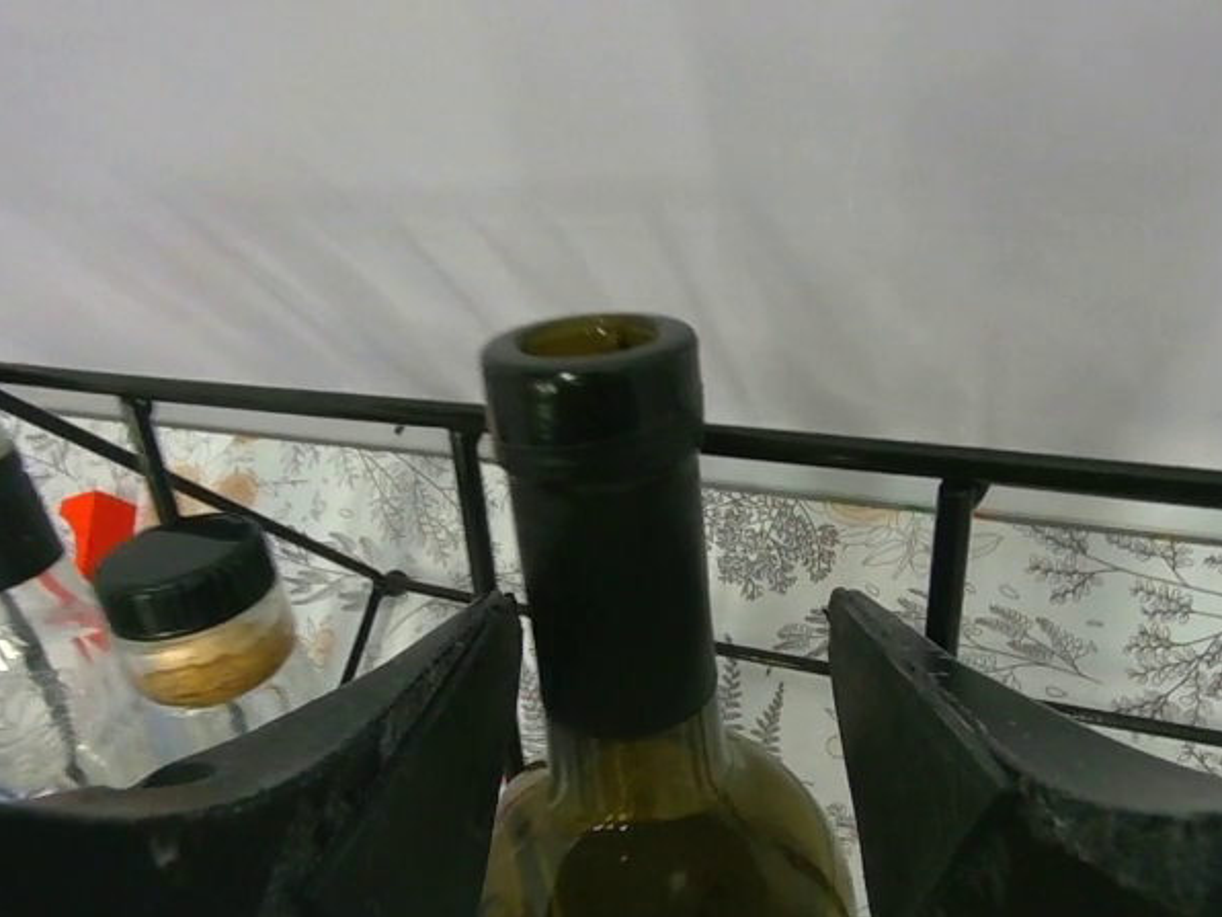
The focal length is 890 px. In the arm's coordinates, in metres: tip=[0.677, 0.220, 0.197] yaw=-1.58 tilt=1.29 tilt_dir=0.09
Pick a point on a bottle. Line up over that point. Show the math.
Bottle: at (665, 860)
Where the gripper would land: (671, 611)
Gap right in the picture ≈ -0.001 m
Gap up in the picture ≈ -0.040 m
Picture right, in the arm's axes = (cos(yaw), sin(yaw)) = (cos(-1.58), sin(-1.58)) = (-0.009, -1.000)
Picture up, in the arm's axes = (-sin(yaw), cos(yaw)) = (1.000, -0.009)
Move = gap right · picture right + gap up · picture up = -0.001 · (-0.009, -1.000) + (-0.040) · (1.000, -0.009) = (-0.040, 0.001) m
Goal = tip + move = (0.677, 0.220) + (-0.040, 0.001) = (0.637, 0.221) m
Distance to move = √((-0.040)² + 0.001²) = 0.040 m
Lined up already (within 0.02 m)? 0.040 ≥ 0.02, so no
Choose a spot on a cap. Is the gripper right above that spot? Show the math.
Cap: at (187, 573)
Where the gripper would land: (671, 611)
Gap right in the picture ≈ -0.075 m
Gap up in the picture ≈ 0.004 m
Picture right, in the arm's axes = (cos(yaw), sin(yaw)) = (cos(-1.58), sin(-1.58)) = (-0.009, -1.000)
Picture up, in the arm's axes = (-sin(yaw), cos(yaw)) = (1.000, -0.009)
Move = gap right · picture right + gap up · picture up = -0.075 · (-0.009, -1.000) + 0.004 · (1.000, -0.009) = (0.005, 0.075) m
Goal = tip + move = (0.677, 0.220) + (0.005, 0.075) = (0.682, 0.295) m
Distance to move = √(0.005² + 0.075²) = 0.075 m
Lined up (within 0.02 m)? 0.075 ≥ 0.02, so no
